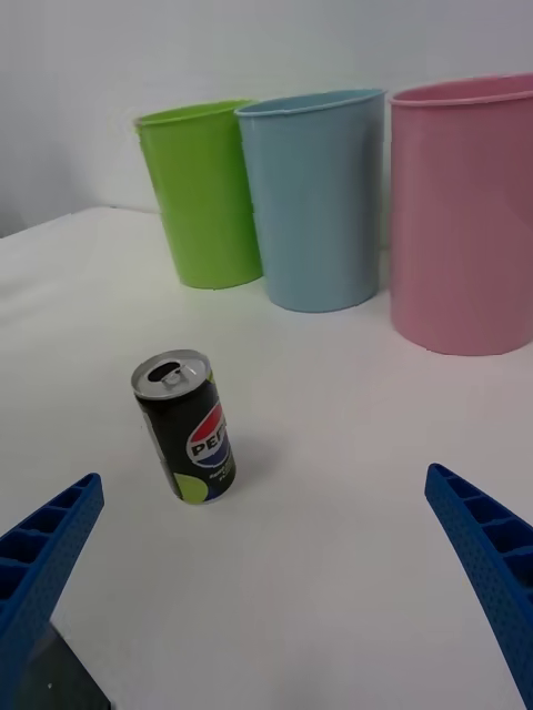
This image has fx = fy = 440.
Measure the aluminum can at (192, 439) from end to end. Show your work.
True size: about 11.2 cm
Edge pixels: (163, 353), (212, 499)
Size in pixels = sqrt((212 - 163)^2 + (499 - 353)^2) = 154 px
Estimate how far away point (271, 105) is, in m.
0.529
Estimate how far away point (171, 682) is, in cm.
22.7
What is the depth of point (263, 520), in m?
0.302
